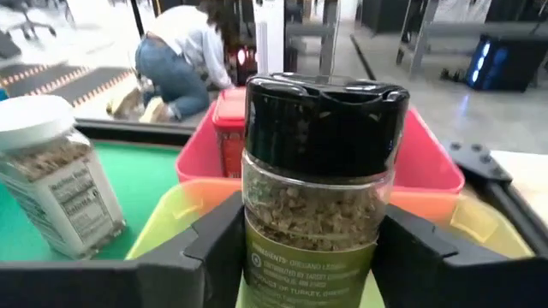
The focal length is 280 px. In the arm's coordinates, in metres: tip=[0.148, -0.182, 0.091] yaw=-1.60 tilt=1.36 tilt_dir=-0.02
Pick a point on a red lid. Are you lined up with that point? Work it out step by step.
Red lid: at (229, 115)
Spot straight below the gripper: (305, 202)
Gap right in the image ≈ -0.047 m
Gap up in the image ≈ 0.106 m
Image right, in the arm's axes = (cos(yaw), sin(yaw)) = (cos(-1.60), sin(-1.60)) = (-0.029, -1.000)
Image up, in the arm's axes = (-sin(yaw), cos(yaw)) = (1.000, -0.029)
Move = gap right × image right + gap up × image up = -0.047 × (-0.029, -1.000) + 0.106 × (1.000, -0.029) = (0.107, 0.044) m
Target = tip + move = (0.148, -0.182) + (0.107, 0.044) = (0.255, -0.138) m
Length of the move = √(0.107² + 0.044²) = 0.116 m
Lined up (within 0.02 m)? 0.116 ≥ 0.02, so no
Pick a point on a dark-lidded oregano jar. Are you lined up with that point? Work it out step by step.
Dark-lidded oregano jar: at (324, 121)
Spot straight below the gripper: (305, 202)
Gap right in the image ≈ 0.002 m
Gap up in the image ≈ -0.024 m, after correcting for the viewing angle (in raw pixels, the point is above the landing spot)
Image right, in the arm's axes = (cos(yaw), sin(yaw)) = (cos(-1.60), sin(-1.60)) = (-0.029, -1.000)
Image up, in the arm's axes = (-sin(yaw), cos(yaw)) = (1.000, -0.029)
Move = gap right × image right + gap up × image up = 0.002 × (-0.029, -1.000) + (-0.024) × (1.000, -0.029) = (-0.024, -0.001) m
Target = tip + move = (0.148, -0.182) + (-0.024, -0.001) = (0.124, -0.183) m
Length of the move = √((-0.024)² + (-0.001)²) = 0.024 m
Lined up (within 0.02 m)? 0.024 ≥ 0.02, so no
